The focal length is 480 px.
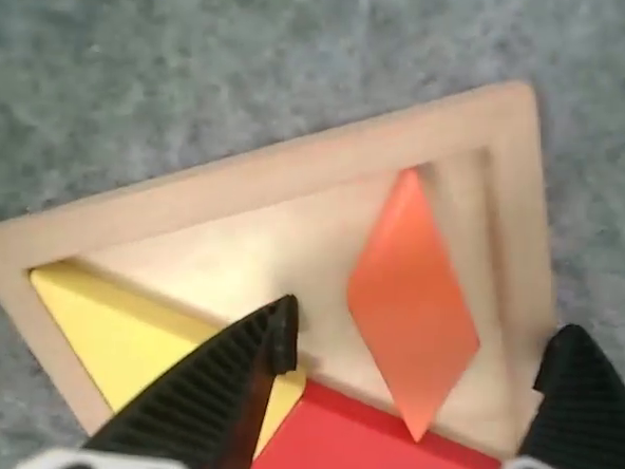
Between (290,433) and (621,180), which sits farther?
(290,433)

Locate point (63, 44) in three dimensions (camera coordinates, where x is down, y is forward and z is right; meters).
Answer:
(-0.040, 0.101, -0.053)

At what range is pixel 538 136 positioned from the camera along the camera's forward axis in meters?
0.111

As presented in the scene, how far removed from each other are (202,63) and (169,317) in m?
0.068

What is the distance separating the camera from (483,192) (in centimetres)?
12.2

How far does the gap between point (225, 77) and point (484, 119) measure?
58mm

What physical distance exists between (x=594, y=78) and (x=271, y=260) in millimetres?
87

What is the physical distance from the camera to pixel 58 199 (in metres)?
0.118

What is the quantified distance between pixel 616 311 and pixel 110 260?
0.136 meters

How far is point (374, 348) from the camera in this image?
134mm

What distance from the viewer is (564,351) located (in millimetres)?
106

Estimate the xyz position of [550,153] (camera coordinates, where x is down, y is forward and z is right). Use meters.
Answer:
(-0.019, 0.113, 0.055)

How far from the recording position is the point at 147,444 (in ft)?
0.263

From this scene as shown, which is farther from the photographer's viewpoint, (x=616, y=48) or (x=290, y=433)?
(x=290, y=433)

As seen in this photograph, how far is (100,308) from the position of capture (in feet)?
0.412

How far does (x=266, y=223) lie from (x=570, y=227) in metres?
0.076

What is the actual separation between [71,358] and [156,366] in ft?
0.077

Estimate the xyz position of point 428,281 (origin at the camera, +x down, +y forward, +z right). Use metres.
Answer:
(0.012, 0.126, 0.030)

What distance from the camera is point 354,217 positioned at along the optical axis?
12.4 centimetres

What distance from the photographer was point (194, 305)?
13.5cm

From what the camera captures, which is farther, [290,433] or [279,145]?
[290,433]
